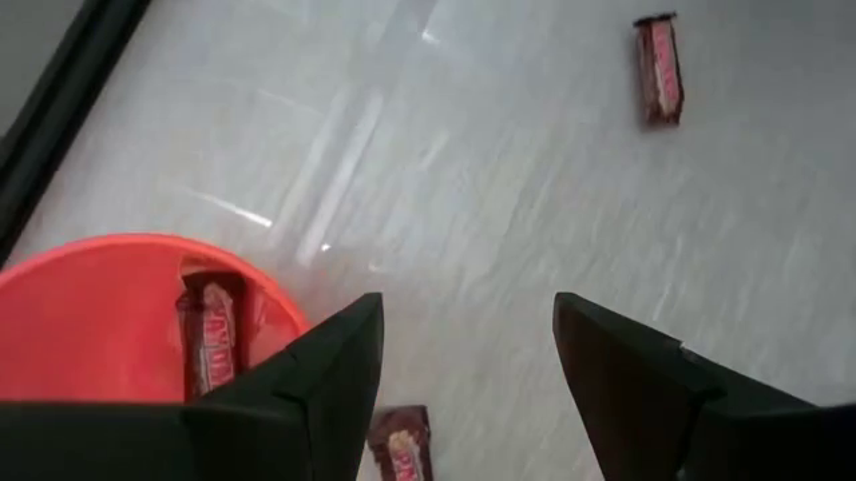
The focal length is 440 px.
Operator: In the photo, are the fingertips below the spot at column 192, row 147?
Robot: Yes.
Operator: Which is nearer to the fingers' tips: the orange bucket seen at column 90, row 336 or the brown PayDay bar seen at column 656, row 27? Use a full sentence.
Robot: Measured against the orange bucket and the brown PayDay bar seen at column 656, row 27, the gripper tips sit closer to the orange bucket.
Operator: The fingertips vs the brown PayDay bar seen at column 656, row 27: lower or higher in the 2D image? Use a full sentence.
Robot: In the 2D image, the fingertips appear lower than the brown PayDay bar seen at column 656, row 27.
